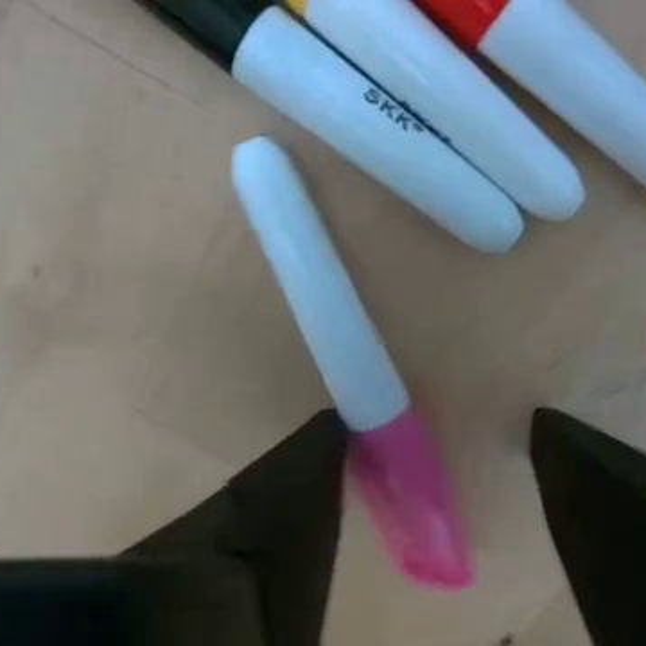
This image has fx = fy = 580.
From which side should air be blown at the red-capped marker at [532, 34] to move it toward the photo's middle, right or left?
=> Right
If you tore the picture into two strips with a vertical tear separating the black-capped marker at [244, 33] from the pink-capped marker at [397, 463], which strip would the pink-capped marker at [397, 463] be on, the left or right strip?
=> Right
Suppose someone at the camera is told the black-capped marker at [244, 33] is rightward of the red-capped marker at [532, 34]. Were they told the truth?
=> No
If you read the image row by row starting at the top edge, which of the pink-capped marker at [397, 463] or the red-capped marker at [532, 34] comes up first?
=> The red-capped marker
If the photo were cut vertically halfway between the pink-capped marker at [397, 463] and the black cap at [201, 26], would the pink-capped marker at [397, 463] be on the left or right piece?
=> Right
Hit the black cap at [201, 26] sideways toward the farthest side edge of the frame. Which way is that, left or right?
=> Right
